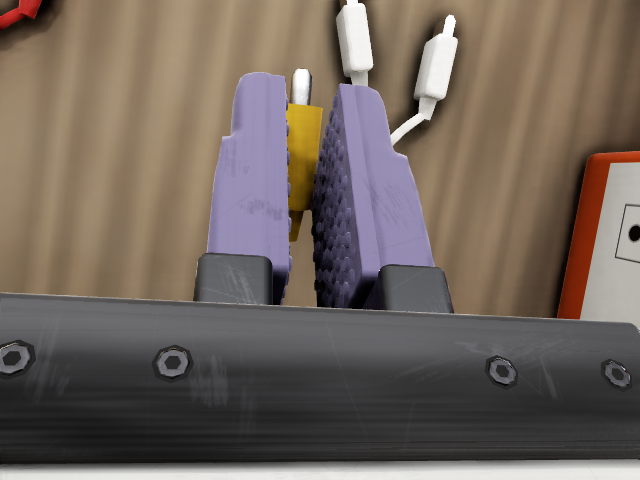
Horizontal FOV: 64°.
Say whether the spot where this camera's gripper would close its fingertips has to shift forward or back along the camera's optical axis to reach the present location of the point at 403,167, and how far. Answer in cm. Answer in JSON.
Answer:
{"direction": "back", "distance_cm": 2.8}

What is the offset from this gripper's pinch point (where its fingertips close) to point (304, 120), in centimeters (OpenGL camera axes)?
(0.1, 0.5, -0.1)

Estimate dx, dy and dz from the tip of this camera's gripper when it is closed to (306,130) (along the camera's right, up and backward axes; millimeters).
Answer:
(2, 3, -1)

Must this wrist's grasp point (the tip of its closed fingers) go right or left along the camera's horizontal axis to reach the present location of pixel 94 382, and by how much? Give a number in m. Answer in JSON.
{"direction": "left", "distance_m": 0.021}

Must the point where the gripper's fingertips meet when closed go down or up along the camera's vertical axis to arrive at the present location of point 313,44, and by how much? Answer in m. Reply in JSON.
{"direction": "up", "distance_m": 0.062}

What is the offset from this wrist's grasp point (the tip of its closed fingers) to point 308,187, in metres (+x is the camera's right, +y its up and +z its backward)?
(0.002, -0.011, -0.006)

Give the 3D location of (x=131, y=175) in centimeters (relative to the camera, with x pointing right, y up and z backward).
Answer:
(-8.2, 2.8, -22.1)

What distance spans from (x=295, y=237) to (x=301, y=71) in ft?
0.142

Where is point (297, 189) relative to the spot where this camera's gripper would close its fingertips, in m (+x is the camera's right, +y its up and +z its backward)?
(-0.001, -0.012, -0.004)

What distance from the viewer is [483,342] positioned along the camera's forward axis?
7.2cm

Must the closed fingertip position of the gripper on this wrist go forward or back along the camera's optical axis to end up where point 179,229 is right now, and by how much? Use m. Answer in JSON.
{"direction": "forward", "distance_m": 0.099}

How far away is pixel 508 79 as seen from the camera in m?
0.245

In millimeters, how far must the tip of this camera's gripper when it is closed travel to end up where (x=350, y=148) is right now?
30

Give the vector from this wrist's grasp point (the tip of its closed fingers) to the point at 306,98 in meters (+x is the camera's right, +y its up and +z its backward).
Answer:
(0.002, 0.012, -0.003)

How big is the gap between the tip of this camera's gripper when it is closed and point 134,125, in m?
0.119

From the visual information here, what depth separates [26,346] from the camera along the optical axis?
0.059m

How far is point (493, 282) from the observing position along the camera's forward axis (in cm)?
25.7

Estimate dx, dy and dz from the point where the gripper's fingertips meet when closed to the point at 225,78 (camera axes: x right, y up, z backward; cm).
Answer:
(-3.6, 4.6, -9.4)
